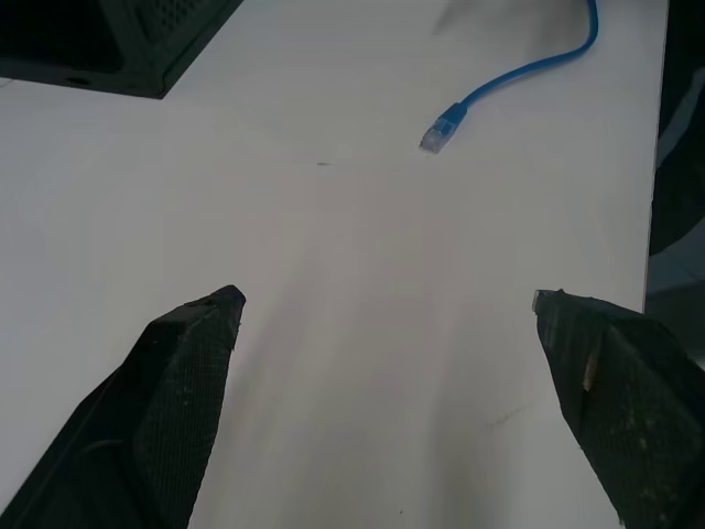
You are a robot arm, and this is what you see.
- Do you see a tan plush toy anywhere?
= No
- Is the spot at pixel [424, 21] more in the foreground than the spot at pixel [421, 305]?
= No
- Locate a plug and estimate the distance from the camera (millimeters). If it isn't there, say 'null'.
= [437, 135], 241 millimeters
- Ranking the spot at pixel [646, 171] and the spot at pixel [153, 357] by distance from the camera, which comes out farther?
= spot at pixel [646, 171]
